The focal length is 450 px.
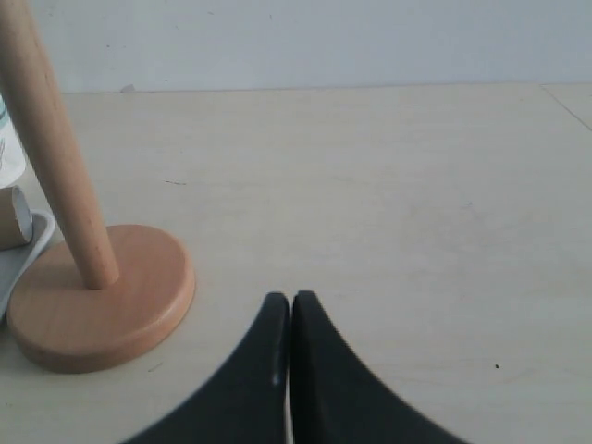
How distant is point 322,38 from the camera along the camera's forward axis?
62.3 centimetres

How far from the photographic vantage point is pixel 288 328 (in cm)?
9.6

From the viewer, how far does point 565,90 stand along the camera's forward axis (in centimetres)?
64.4

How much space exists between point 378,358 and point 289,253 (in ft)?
0.382

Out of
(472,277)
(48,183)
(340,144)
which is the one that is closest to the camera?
(48,183)

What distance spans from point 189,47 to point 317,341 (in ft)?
2.001

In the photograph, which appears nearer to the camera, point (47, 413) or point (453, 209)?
point (47, 413)

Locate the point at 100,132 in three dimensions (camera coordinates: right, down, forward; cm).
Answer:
(-24.1, -8.8, 57.0)

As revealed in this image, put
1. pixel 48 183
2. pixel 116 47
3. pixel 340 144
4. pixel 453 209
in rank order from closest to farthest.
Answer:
pixel 48 183 < pixel 453 209 < pixel 340 144 < pixel 116 47

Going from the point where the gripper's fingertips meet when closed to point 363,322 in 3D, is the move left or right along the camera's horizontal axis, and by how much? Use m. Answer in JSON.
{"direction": "right", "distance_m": 0.049}

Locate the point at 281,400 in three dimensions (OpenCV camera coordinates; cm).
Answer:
(-0.2, 3.1, 7.2)

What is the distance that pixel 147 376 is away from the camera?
28.9cm

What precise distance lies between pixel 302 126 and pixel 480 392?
0.377m

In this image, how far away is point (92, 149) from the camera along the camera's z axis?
0.535 metres

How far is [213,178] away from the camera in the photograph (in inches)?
18.84

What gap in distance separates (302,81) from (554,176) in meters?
0.352

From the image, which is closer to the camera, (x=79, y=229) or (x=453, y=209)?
(x=79, y=229)

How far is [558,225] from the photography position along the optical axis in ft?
1.320

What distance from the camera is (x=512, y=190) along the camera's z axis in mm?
447

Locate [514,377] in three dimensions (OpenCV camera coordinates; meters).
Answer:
(0.135, 0.107, 0.283)

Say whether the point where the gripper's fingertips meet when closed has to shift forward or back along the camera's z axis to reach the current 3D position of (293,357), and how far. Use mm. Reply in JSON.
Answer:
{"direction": "back", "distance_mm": 24}

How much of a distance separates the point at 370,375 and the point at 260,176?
0.408 metres

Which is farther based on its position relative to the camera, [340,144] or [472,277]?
[340,144]

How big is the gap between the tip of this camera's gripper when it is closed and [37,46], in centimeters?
17.7

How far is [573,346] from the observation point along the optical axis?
301mm

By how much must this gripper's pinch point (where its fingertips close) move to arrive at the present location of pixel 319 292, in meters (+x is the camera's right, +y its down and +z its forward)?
(0.019, 0.035, 0.223)

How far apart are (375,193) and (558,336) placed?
0.197 meters
